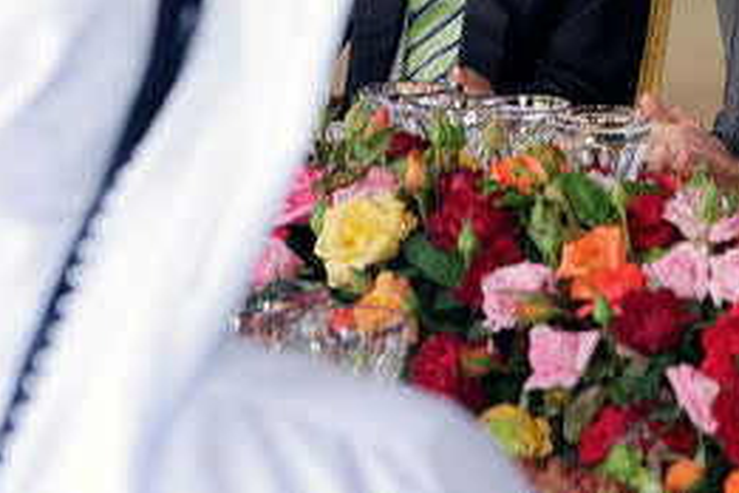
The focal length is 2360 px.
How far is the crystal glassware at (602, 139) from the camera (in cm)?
249.6
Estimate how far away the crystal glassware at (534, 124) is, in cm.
257.6
